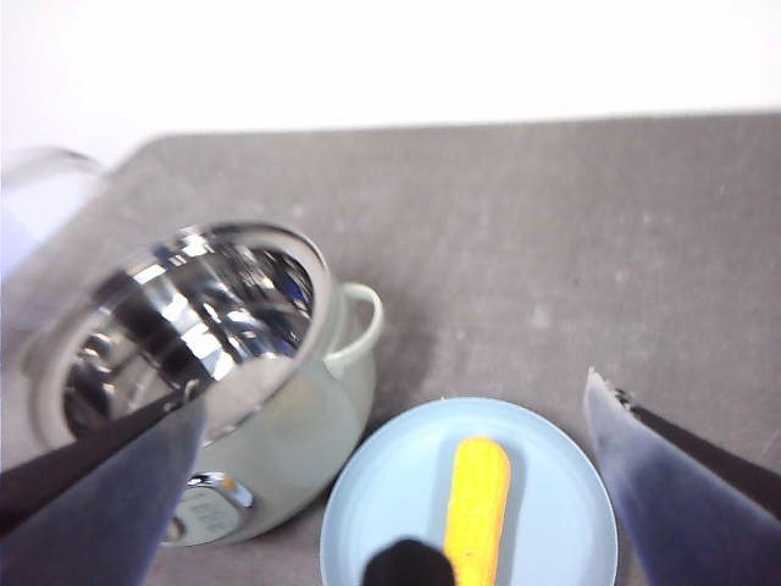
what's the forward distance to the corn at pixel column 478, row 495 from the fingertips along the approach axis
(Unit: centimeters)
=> 17.7 centimeters along the approach axis.
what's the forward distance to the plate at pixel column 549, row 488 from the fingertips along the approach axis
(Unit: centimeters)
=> 20.0 centimeters along the approach axis.
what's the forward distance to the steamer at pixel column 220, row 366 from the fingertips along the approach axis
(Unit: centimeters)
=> 34.6 centimeters along the approach axis.
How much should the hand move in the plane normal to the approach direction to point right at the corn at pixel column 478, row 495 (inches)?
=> To line the gripper up with the corn at pixel column 478, row 495 in its own frame, it should move 2.1 inches right and 7.4 inches down.
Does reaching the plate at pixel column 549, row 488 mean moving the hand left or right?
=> Hmm, right.
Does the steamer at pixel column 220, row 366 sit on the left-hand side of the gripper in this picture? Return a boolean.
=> True
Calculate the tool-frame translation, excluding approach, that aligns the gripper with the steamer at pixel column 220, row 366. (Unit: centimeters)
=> The gripper should go 17.0 centimeters left and 18.4 centimeters down.
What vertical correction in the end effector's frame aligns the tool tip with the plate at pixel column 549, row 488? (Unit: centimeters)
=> The gripper's vertical error to the plate at pixel column 549, row 488, expressed in its own frame, is 20.1 centimeters down.
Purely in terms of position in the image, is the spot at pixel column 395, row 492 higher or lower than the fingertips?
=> The spot at pixel column 395, row 492 is lower in the image.
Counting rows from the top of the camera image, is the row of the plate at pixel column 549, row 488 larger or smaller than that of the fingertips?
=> The row number is larger for the plate at pixel column 549, row 488.
